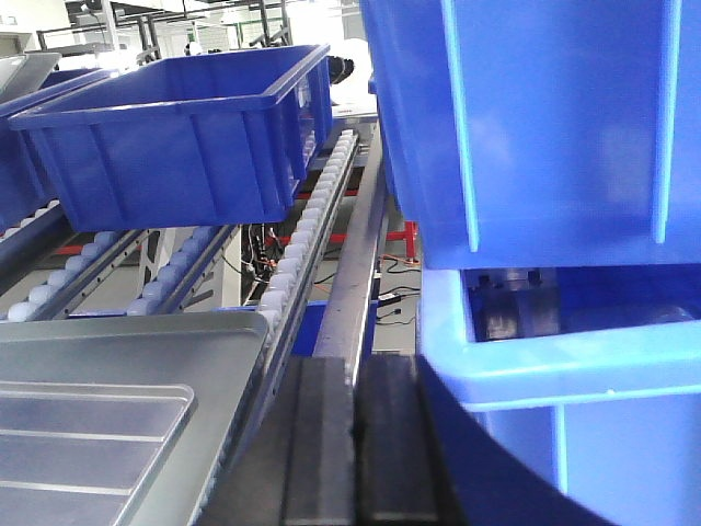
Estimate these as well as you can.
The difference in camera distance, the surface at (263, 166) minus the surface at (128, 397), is 24.9 cm.
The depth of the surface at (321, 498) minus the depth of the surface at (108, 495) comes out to -26.5 cm.
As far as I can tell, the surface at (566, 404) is 20.3 cm from the camera.
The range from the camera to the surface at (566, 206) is 23.7 cm.
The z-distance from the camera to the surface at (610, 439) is 22.1 cm.
